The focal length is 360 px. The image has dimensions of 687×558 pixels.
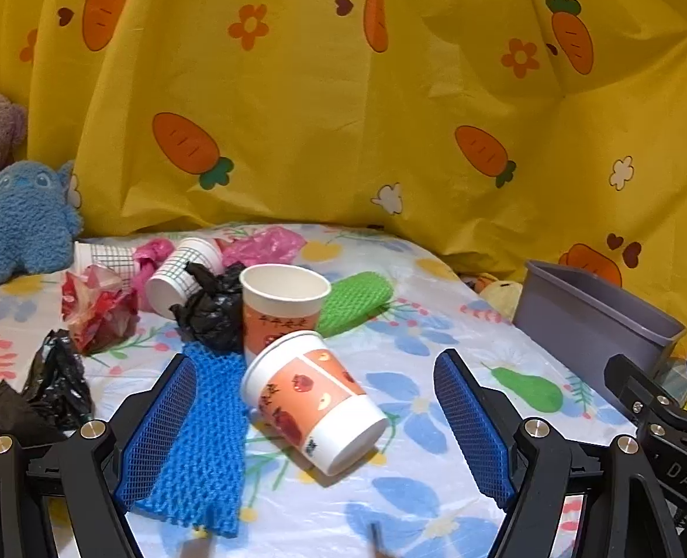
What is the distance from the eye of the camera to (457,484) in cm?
20.8

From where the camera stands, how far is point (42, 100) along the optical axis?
0.349m

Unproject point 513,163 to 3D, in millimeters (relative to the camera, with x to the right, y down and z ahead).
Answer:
(363, -238, 663)

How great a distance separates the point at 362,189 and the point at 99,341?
431 mm

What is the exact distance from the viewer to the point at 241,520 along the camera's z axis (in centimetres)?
16.3

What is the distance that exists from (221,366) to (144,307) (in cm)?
13.3

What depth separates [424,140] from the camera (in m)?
0.609

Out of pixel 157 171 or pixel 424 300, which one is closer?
pixel 424 300

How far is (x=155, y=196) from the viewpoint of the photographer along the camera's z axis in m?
0.496

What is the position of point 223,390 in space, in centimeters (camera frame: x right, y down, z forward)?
(-9.1, 8.6, 25.3)

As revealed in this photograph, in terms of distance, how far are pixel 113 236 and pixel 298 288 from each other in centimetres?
36.4

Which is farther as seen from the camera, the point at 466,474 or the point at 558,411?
the point at 558,411

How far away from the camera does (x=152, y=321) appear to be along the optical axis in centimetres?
32.7

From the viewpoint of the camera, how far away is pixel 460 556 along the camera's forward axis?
155mm

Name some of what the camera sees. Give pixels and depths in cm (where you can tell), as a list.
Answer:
- blue foam net (203, 437)
- tipped paper cup (314, 408): 19.7 cm
- upright cup (282, 312): 25.2 cm
- red wrapper (98, 309): 25.1 cm
- green foam net (355, 303)
- yellow carrot curtain (320, 69): 45.2 cm

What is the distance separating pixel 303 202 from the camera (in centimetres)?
58.1

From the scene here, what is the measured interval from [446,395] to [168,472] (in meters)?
0.165

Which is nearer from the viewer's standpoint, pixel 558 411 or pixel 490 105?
pixel 558 411
